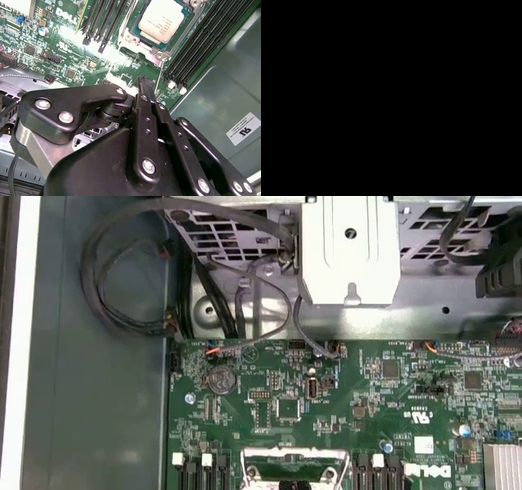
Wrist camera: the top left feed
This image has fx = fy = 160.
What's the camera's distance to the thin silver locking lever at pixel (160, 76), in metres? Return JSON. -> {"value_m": 0.233}
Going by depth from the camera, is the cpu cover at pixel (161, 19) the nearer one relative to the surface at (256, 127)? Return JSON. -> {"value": false}
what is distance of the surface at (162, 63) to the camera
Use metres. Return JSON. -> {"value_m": 0.212}
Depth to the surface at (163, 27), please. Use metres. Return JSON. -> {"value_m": 0.190}
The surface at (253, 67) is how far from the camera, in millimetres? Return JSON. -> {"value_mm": 161}
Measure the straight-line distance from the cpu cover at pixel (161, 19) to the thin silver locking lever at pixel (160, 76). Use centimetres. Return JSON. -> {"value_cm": 7.6}
